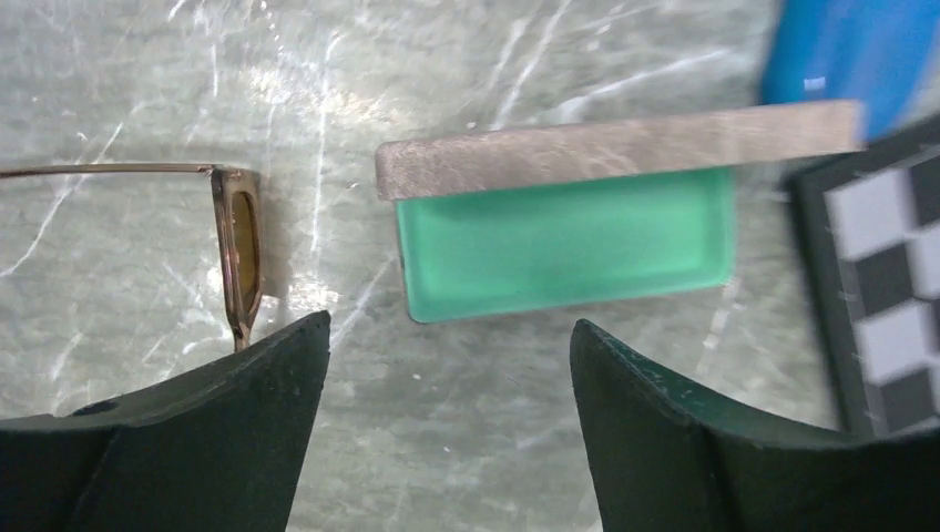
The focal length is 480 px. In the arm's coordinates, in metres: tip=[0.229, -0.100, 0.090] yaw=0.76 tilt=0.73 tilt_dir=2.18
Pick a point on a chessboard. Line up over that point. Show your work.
Chessboard: pixel (866, 198)
Going straight down, the gripper lands at: (433, 276)
Gap right in the picture ≈ 0.207 m
Gap up in the picture ≈ 0.039 m
Picture right, in the arm's axes = (cos(yaw), sin(yaw)) = (cos(0.76), sin(0.76)) = (0.725, 0.689)
Picture up, in the arm's axes = (-sin(yaw), cos(yaw)) = (-0.689, 0.725)
Move = gap right × picture right + gap up × picture up = 0.207 × (0.725, 0.689) + 0.039 × (-0.689, 0.725) = (0.123, 0.171) m
Goal = tip + move = (0.229, -0.100) + (0.123, 0.171) = (0.352, 0.071) m
Length of the move = √(0.123² + 0.171²) = 0.211 m
Already lined up (within 0.02 m)? 0.211 ≥ 0.02, so no
